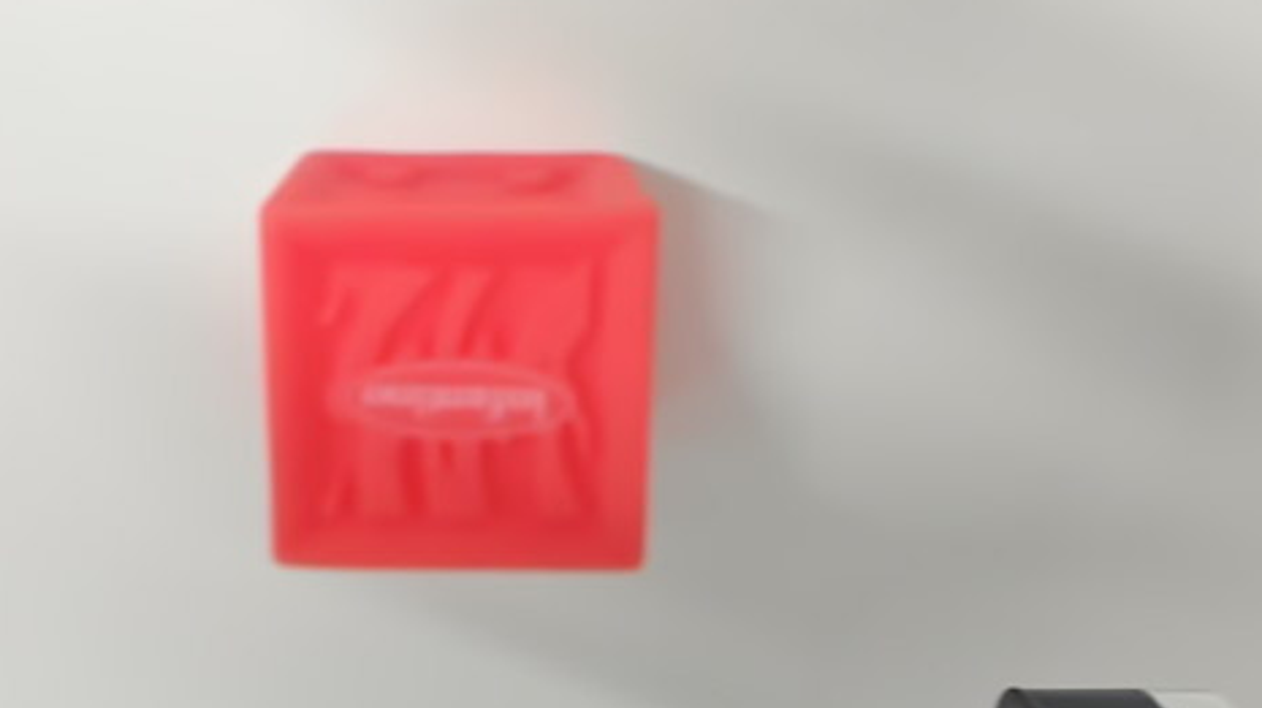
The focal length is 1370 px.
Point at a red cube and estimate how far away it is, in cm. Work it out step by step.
Location: (460, 299)
Edges: (271, 358), (650, 363)
Span in pixels = sqrt((650 - 271)^2 + (363 - 358)^2) = 379 px
Actual span ≈ 5.2 cm
Distance from the camera = focal length * actual span / span in pixels = 1370 * 5.2 / 379 = 18.8 cm
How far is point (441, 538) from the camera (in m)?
0.19
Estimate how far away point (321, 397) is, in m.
0.19
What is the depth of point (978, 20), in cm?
22.4
